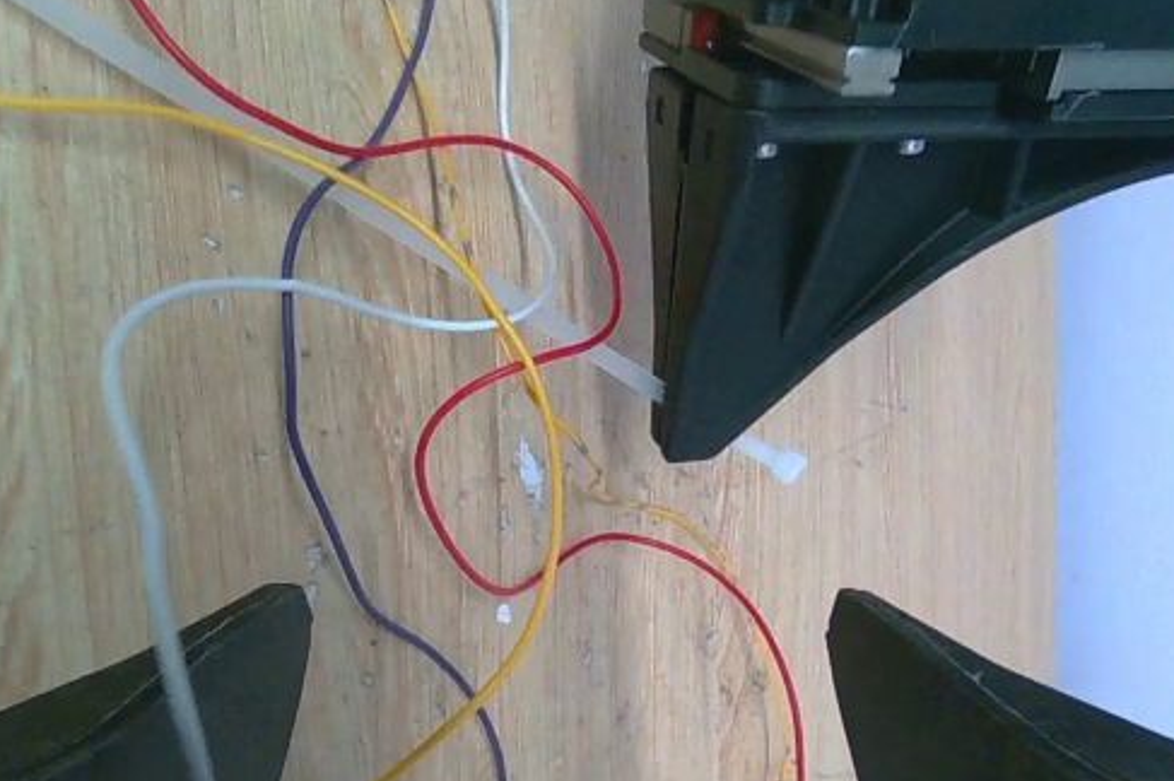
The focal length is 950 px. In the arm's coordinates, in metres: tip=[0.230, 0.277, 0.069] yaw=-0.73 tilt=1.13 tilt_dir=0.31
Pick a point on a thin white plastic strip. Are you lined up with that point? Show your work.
Thin white plastic strip: at (121, 56)
Where the gripper would land if lowered straight down: (333, 589)
Gap right in the picture ≈ -0.045 m
Gap up in the picture ≈ 0.094 m
Picture right, in the arm's axes = (cos(yaw), sin(yaw)) = (cos(-0.73), sin(-0.73)) = (0.745, -0.667)
Picture up, in the arm's axes = (-sin(yaw), cos(yaw)) = (0.667, 0.745)
Move = gap right × picture right + gap up × picture up = -0.045 × (0.745, -0.667) + 0.094 × (0.667, 0.745) = (0.029, 0.100) m
New position = tip + move = (0.230, 0.277) + (0.029, 0.100) = (0.259, 0.377) m
Length of the move = √(0.029² + 0.100²) = 0.104 m
Lined up (within 0.02 m)? 0.104 ≥ 0.02, so no
